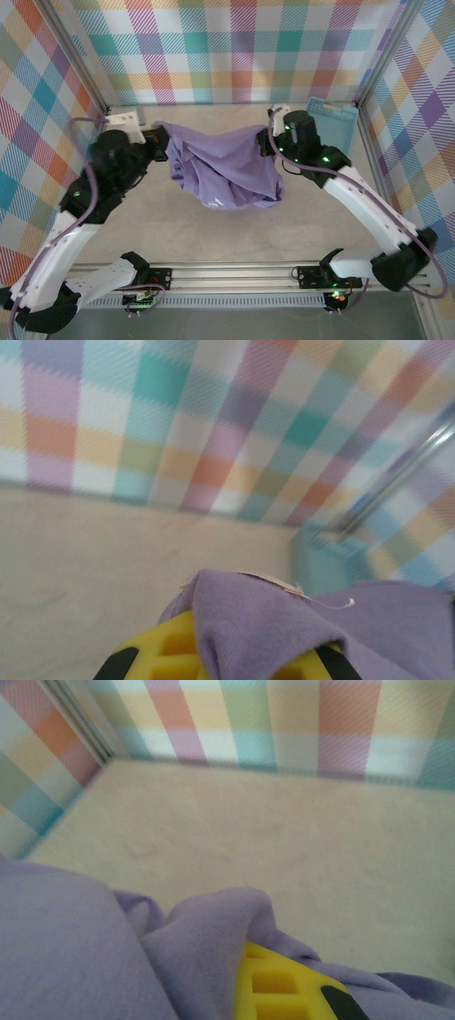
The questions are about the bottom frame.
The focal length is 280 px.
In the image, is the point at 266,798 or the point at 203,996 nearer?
the point at 203,996

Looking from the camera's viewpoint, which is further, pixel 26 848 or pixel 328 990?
pixel 26 848

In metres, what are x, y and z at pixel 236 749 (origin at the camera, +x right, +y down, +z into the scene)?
(0.019, -0.220, 0.615)

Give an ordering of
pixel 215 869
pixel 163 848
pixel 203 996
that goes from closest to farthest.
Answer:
1. pixel 203 996
2. pixel 215 869
3. pixel 163 848

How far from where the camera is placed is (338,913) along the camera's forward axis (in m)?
0.396

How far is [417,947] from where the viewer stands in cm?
34.9

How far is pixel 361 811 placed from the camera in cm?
48.1

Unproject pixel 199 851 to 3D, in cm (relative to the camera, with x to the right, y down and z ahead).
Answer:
(-5.1, 0.3, 51.8)

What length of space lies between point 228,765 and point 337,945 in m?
0.456

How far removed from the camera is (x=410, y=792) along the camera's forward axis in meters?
0.478

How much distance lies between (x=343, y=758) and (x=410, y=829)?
0.583 feet

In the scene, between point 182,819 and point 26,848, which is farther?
point 26,848

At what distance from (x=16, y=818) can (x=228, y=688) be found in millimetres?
563

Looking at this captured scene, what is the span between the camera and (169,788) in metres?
0.642

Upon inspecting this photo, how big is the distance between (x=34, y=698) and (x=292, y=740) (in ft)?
1.937

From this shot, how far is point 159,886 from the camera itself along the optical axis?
1.626 ft

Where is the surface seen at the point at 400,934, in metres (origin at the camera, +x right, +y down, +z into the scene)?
(0.223, 0.109, 0.362)

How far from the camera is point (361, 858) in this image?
0.434 meters

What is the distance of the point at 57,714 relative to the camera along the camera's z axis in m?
0.683

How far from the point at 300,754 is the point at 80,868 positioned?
1.640 ft

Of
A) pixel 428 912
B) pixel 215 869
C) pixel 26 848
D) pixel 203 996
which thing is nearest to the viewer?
pixel 203 996

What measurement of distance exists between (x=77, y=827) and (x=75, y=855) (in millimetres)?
86

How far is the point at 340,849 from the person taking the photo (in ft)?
1.478
